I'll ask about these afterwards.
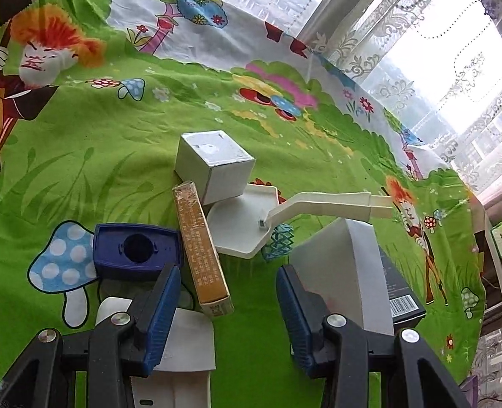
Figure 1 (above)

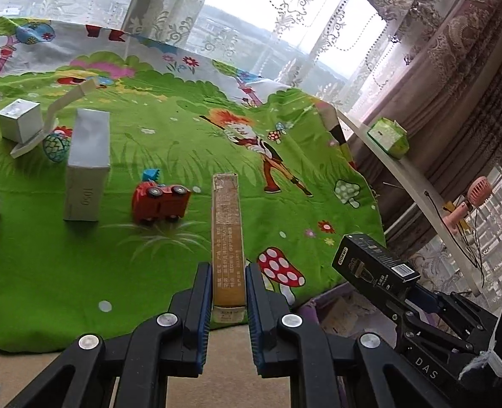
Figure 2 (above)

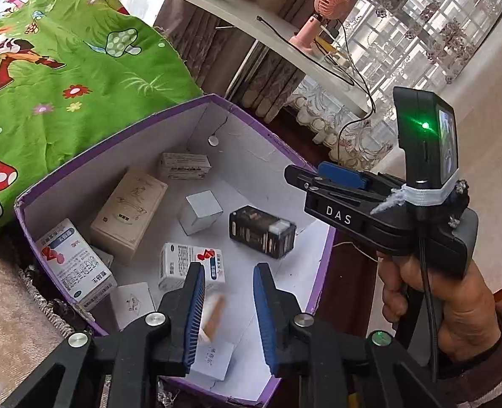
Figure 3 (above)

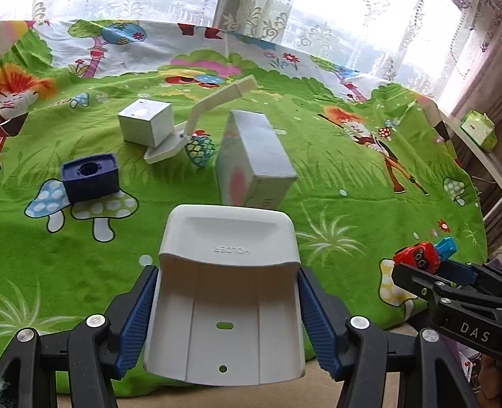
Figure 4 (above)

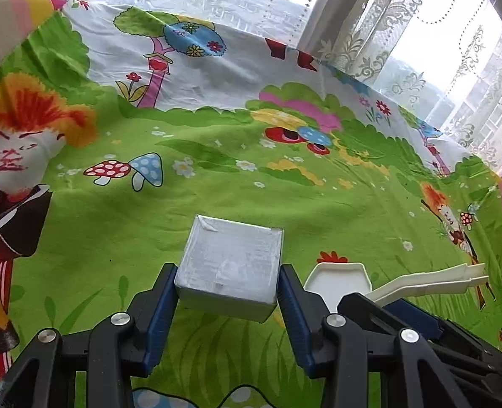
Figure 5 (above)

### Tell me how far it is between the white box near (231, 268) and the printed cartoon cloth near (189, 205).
The Euclidean distance from the white box near (231, 268) to the printed cartoon cloth near (189, 205) measures 3.6 in.

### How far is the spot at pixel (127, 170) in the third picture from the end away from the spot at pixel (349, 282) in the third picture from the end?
A string stretched from the spot at pixel (127, 170) in the third picture from the end to the spot at pixel (349, 282) in the third picture from the end would measure 47.6 in.

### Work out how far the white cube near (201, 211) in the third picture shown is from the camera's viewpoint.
The distance between the lens and the white cube near (201, 211) in the third picture shown is 12.2 in.

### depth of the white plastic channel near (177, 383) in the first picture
The white plastic channel near (177, 383) in the first picture is at a depth of 4.4 in.

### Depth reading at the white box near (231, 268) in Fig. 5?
The camera is separated from the white box near (231, 268) in Fig. 5 by 4.3 in.

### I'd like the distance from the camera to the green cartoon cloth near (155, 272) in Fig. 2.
The range from the camera to the green cartoon cloth near (155, 272) in Fig. 2 is 8.1 in.

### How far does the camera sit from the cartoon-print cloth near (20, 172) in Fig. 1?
From where the picture was taken, the cartoon-print cloth near (20, 172) in Fig. 1 is about 5.0 in away.

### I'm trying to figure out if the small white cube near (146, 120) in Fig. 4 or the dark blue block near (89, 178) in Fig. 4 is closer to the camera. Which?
Of the small white cube near (146, 120) in Fig. 4 and the dark blue block near (89, 178) in Fig. 4, the lower depth value goes to the dark blue block.

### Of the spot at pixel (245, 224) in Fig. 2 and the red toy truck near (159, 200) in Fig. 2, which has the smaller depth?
Looking at the spot at pixel (245, 224) in Fig. 2 and the red toy truck near (159, 200) in Fig. 2, what sits nearer the lens is the red toy truck near (159, 200) in Fig. 2.

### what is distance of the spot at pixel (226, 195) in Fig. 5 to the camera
The z-distance from the camera to the spot at pixel (226, 195) in Fig. 5 is 8.3 in.

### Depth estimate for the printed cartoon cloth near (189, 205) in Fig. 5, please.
The estimated depth of the printed cartoon cloth near (189, 205) in Fig. 5 from the camera is 7.5 in.

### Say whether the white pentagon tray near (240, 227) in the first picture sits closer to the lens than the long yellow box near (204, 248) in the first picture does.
no

